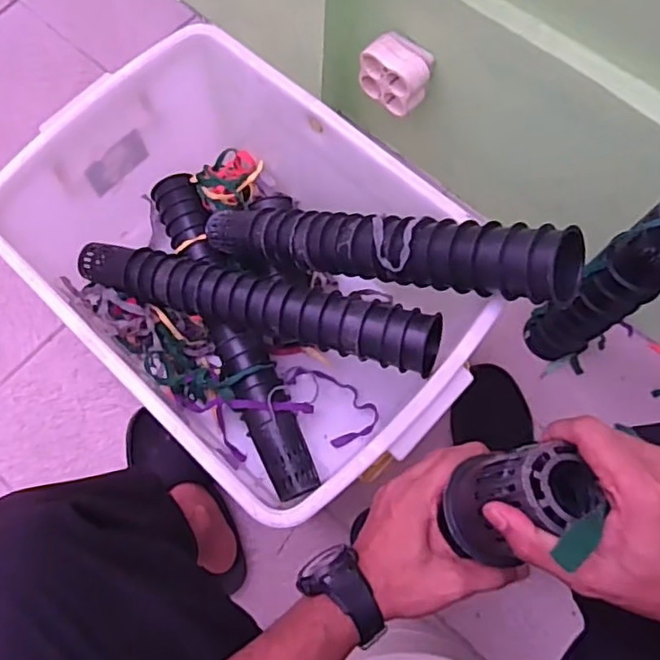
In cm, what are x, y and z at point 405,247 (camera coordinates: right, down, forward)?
(7.9, -8.9, 67.5)

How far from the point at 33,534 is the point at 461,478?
29.9cm

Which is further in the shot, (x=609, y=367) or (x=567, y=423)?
(x=609, y=367)

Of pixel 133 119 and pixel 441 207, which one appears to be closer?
pixel 441 207

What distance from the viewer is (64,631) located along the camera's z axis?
0.380 metres

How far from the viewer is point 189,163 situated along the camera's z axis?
94.1 cm

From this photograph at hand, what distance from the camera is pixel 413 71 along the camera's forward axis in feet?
2.755

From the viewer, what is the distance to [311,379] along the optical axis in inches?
35.85

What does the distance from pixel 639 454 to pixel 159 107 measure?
0.718 metres

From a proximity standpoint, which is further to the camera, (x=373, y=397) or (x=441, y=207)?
(x=373, y=397)

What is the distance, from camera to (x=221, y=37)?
76.4 centimetres

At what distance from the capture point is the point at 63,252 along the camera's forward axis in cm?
84.5

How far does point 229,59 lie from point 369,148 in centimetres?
22.3

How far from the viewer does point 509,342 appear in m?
0.977

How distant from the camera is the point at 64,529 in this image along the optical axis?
412mm

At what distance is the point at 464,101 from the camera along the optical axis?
897 millimetres

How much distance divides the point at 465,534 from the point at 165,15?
1.096 metres

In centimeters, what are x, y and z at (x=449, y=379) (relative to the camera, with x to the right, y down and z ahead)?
(12.0, 5.0, 65.6)

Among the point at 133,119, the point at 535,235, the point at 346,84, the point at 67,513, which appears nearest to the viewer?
the point at 67,513

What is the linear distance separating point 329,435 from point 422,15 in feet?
1.918

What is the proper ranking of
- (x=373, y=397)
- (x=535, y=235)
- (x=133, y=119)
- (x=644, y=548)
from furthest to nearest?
(x=373, y=397)
(x=133, y=119)
(x=535, y=235)
(x=644, y=548)

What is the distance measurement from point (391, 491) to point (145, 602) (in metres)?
0.195

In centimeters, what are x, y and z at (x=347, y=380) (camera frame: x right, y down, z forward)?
(2.3, 7.2, 91.1)
